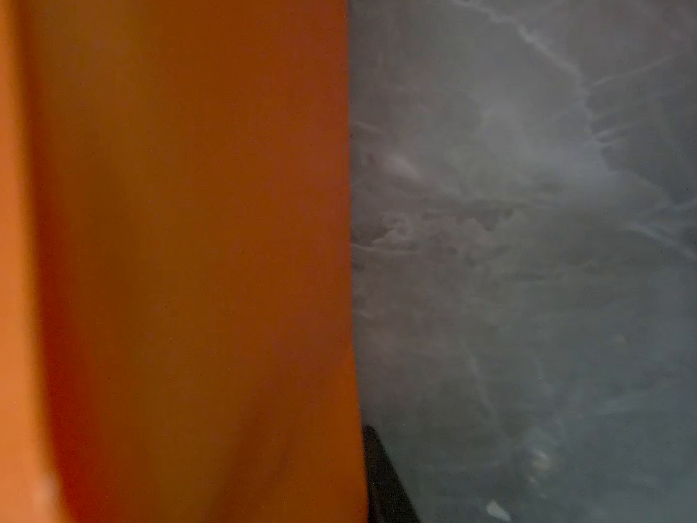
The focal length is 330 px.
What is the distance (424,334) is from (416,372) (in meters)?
0.01

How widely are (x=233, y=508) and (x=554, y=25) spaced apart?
123 millimetres

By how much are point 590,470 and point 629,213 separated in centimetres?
5.9

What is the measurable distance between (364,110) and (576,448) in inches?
3.83

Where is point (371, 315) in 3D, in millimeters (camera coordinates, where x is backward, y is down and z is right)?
(-96, 15, 6)

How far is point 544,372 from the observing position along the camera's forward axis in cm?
8.7

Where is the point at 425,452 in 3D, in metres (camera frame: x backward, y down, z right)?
(-0.095, 0.050, 0.021)

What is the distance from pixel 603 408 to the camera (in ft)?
0.28

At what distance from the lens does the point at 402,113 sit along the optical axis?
8.9 cm

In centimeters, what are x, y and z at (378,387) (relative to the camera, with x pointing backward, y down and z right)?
(-9.7, 3.4, 0.8)

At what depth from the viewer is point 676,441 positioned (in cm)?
8.3

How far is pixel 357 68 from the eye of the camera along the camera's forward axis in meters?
0.09

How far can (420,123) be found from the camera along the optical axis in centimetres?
8.9

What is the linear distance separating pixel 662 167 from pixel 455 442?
0.08 metres

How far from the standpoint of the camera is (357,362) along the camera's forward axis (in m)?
0.10

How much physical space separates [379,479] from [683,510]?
0.07 m

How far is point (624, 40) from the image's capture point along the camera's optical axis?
7.9cm

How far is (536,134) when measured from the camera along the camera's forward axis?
8.3 cm
